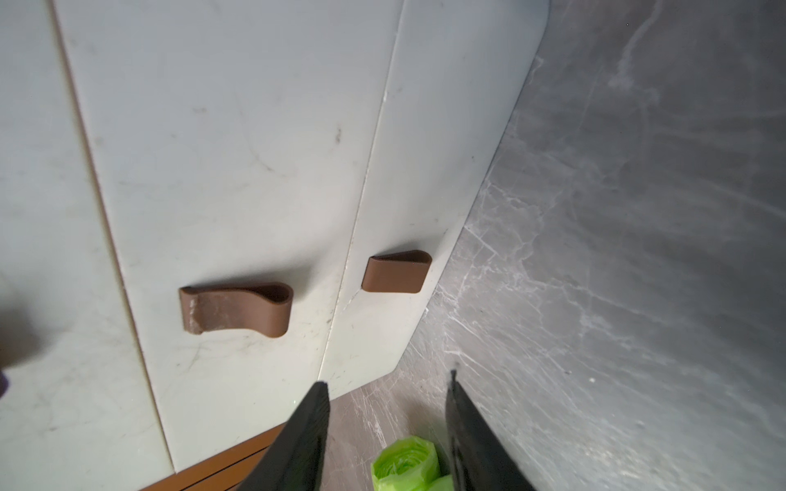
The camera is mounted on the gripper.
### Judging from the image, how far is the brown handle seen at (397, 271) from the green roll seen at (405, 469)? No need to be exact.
It's about 6 inches.

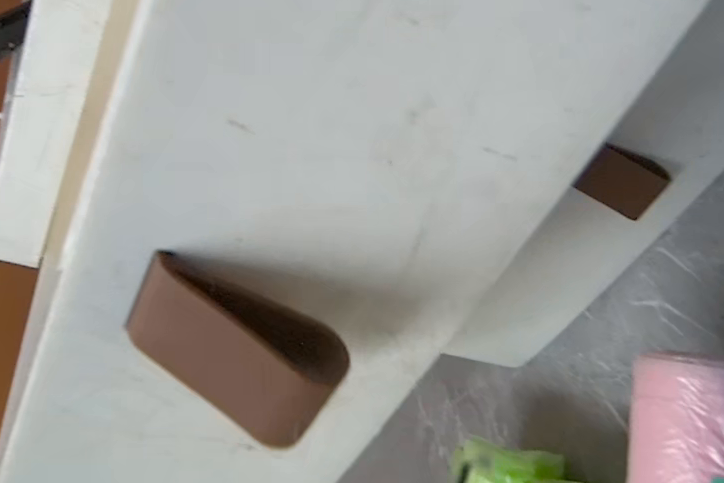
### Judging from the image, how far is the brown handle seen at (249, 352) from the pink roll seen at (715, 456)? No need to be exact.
It's about 6 inches.

